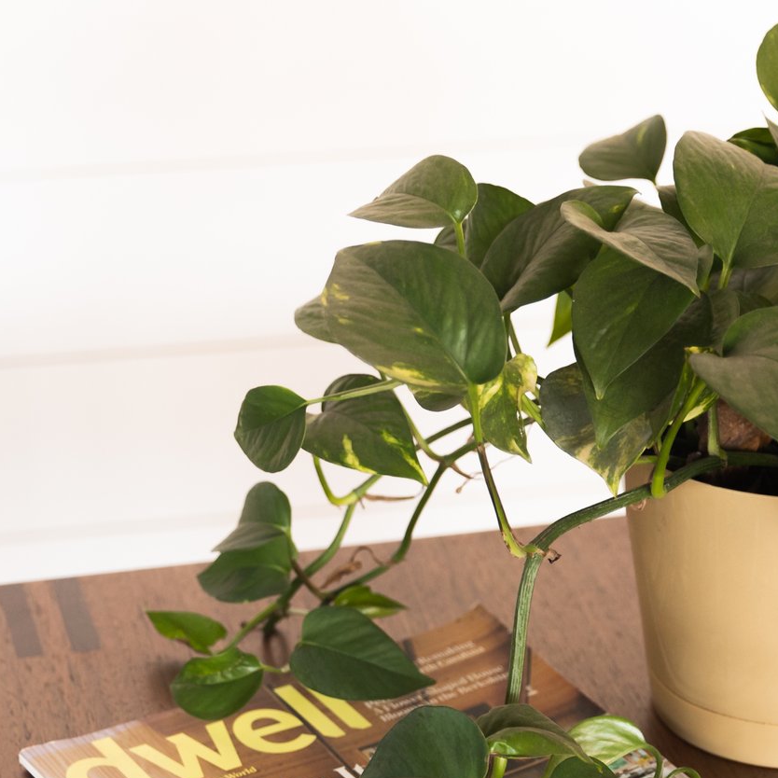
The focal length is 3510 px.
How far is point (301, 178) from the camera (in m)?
1.908
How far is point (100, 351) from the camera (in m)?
1.935
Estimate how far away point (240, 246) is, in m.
1.923
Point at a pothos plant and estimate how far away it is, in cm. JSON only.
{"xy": [690, 393], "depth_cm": 120.8}
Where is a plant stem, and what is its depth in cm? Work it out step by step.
Location: (546, 551)
Edges: (506, 702), (692, 460)
Apparent size = sqrt((692 - 506)^2 + (702 - 460)^2) = 305 px
True size ≈ 11.0 cm
Distance = focal length * true size / apparent size = 3510 * 11.0 / 305 = 126.6 cm
